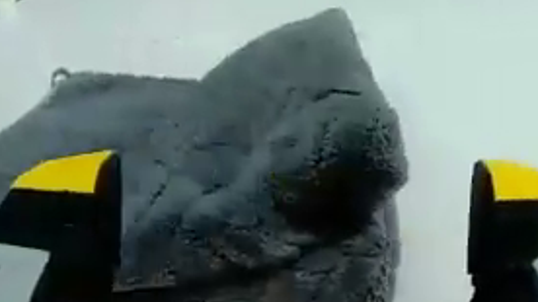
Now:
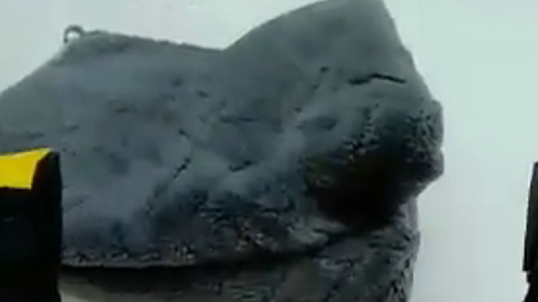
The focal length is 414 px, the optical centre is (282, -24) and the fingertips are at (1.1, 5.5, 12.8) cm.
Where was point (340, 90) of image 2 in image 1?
[303, 108]
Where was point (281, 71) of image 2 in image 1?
[251, 95]
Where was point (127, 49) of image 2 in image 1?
[111, 87]
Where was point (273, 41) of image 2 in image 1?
[244, 67]
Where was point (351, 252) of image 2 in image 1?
[325, 262]
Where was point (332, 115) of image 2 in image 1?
[295, 133]
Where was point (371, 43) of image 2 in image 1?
[331, 60]
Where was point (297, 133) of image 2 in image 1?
[265, 153]
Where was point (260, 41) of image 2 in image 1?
[232, 69]
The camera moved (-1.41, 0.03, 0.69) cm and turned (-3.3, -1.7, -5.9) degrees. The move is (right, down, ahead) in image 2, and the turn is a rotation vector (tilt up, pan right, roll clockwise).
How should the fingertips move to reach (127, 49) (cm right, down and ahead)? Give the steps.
In image 1: (111, 87)
Lens distortion: too large to triangulate
Depth ≈ 29.7 cm
Right of the camera ≈ -11.8 cm
Down from the camera ≈ 5.6 cm
Offset = (right, down, depth) − fingertips = (-11.8, 5.6, 29.7) − (1.1, 5.5, 12.8) = (-12.9, 0.1, 16.9) cm
Between the fingers? no
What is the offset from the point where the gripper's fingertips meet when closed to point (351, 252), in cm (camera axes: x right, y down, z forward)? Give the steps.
In image 1: (325, 262)
Lens distortion: too large to triangulate
Depth ≈ 11.0 cm
Right of the camera ≈ 2.2 cm
Down from the camera ≈ 8.9 cm
Offset = (right, down, depth) − fingertips = (2.2, 8.9, 11.0) − (1.1, 5.5, 12.8) = (1.1, 3.4, -1.8) cm
Between the fingers? no
